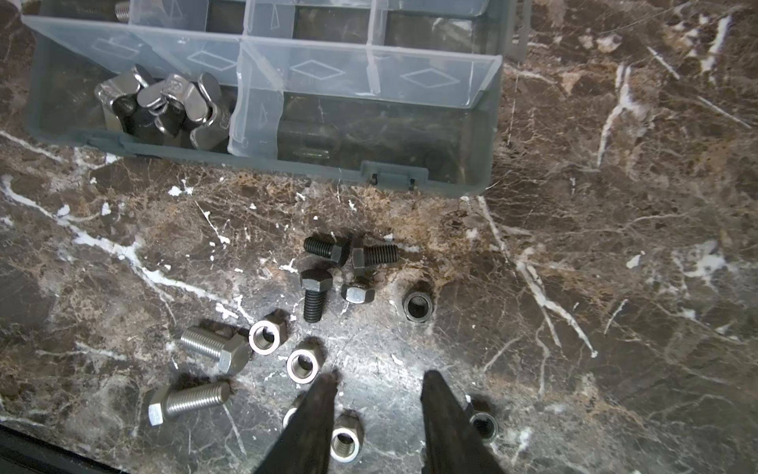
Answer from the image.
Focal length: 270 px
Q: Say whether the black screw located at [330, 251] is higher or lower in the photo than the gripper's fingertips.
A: Higher
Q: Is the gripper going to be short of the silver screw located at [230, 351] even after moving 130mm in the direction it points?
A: No
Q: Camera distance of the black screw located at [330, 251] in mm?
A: 192mm
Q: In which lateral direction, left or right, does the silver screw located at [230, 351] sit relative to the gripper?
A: Left
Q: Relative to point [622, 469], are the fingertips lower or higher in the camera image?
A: Higher
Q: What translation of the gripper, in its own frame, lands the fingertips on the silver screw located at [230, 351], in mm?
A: 104mm to the left, 63mm down, 70mm forward
